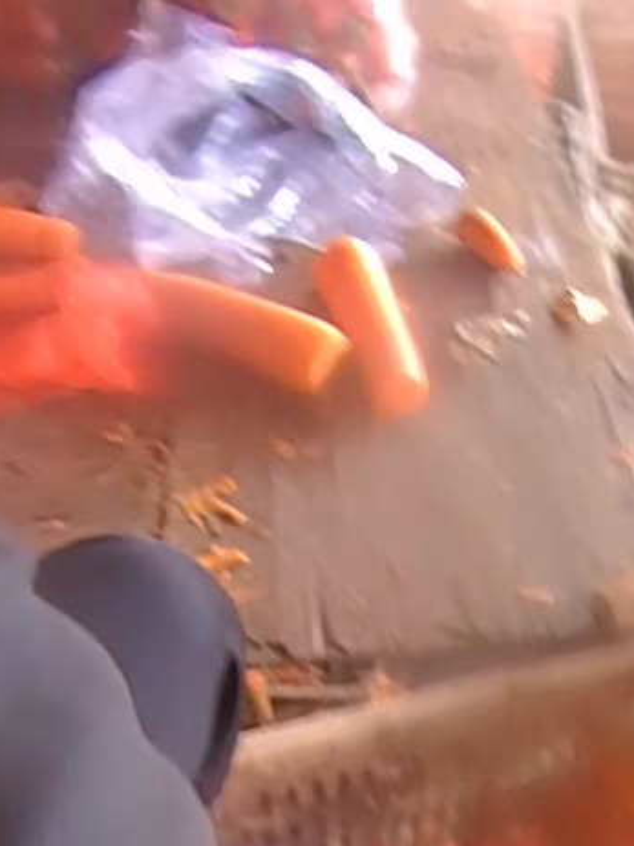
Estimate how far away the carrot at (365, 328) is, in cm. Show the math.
Edge pixels: (332, 240), (411, 413)
True size ≈ 15.2 cm
Apparent size = √((411 - 332)² + (413 - 240)²) = 190 px
Focal length ≈ 1040 px
Distance from the camera = focal length × true size / apparent size = 1040 × 15.2 / 190 = 83.2 cm
